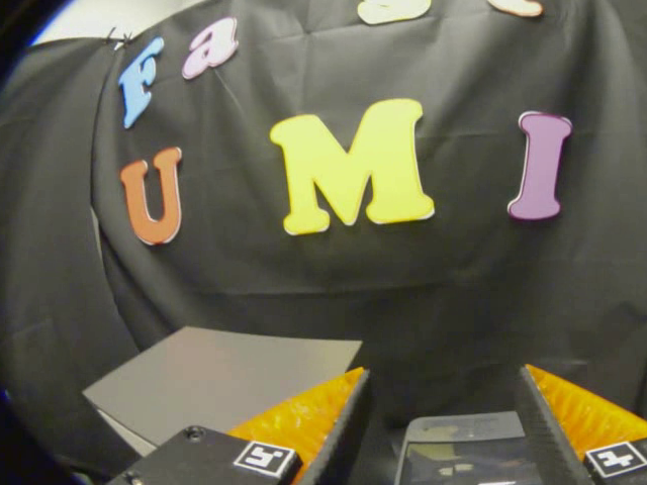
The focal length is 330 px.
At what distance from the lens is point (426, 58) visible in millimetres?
539

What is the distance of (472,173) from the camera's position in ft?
1.894

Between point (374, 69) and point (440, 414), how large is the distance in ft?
3.480

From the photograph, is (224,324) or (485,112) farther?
(224,324)

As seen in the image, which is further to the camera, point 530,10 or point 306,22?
point 306,22

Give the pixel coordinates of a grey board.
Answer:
[219, 379]

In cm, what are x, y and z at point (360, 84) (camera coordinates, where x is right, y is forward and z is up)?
(4.5, 59.2, 36.6)

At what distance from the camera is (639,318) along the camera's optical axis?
44.7 centimetres

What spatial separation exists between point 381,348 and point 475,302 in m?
0.267

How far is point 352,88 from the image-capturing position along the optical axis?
0.598 m

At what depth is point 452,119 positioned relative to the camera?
0.554m

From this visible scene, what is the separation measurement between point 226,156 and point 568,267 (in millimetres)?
850

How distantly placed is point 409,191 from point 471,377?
0.582 m

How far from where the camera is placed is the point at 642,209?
42.9 cm

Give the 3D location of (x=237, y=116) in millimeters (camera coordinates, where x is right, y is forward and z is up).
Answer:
(-229, 690, 321)

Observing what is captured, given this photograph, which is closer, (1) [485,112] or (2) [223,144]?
(1) [485,112]

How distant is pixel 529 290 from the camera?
2.046ft

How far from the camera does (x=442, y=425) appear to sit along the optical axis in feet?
1.123
